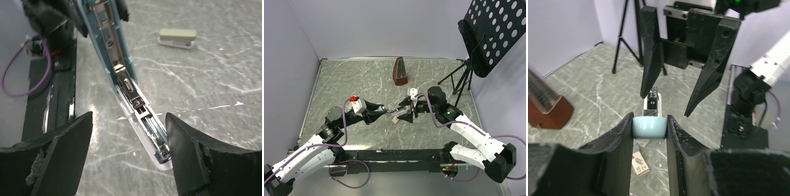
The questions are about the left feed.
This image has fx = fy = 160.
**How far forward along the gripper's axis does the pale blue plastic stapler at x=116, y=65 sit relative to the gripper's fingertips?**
4.9 centimeters.

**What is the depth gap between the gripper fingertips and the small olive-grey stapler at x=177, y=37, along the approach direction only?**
33.7 centimeters.

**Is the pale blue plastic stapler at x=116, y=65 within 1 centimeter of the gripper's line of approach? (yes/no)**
No.

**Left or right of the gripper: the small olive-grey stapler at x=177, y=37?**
Right.

